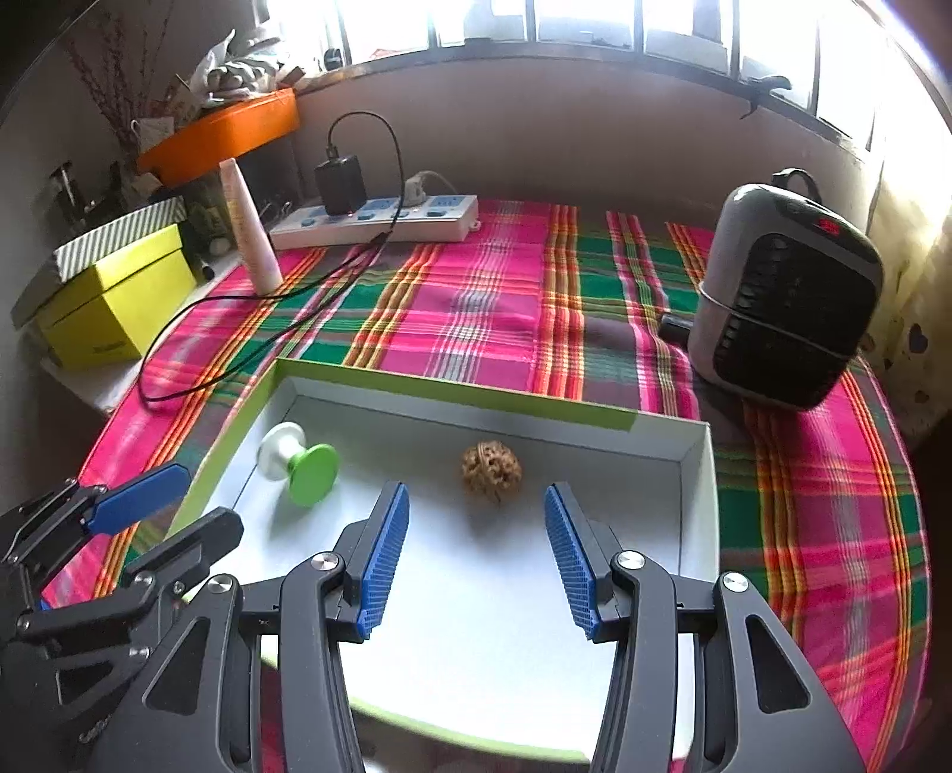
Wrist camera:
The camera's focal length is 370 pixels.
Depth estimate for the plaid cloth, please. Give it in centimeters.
26.7
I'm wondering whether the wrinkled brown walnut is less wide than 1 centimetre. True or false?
False.
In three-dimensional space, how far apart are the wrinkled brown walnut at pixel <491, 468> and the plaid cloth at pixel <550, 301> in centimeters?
16.0
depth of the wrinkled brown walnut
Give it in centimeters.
15.7
